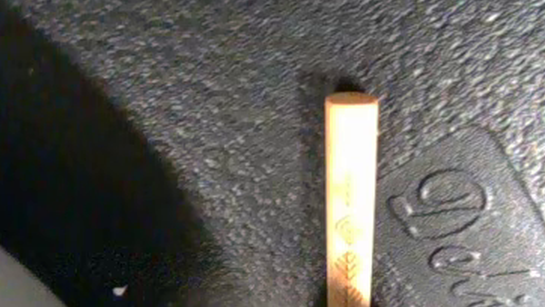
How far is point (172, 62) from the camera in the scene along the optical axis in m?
0.076

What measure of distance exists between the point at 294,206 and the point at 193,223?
18mm

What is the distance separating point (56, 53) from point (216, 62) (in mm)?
24

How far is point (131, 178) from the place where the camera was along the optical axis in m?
0.084

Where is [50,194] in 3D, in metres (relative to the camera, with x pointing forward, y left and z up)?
(0.087, 0.037, -0.007)

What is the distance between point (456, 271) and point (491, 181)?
0.019m

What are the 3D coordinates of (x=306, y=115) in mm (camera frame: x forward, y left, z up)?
(78, -6, 6)

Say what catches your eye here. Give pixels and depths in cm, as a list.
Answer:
- chopstick (351, 223): 8.0 cm

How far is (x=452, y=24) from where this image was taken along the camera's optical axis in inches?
2.77

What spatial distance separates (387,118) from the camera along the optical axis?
76 millimetres

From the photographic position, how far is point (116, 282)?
9.3 centimetres

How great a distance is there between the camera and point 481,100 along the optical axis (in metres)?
0.074

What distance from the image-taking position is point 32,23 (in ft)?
0.249

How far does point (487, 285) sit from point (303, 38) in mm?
56

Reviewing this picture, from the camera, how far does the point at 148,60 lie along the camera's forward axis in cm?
7.6
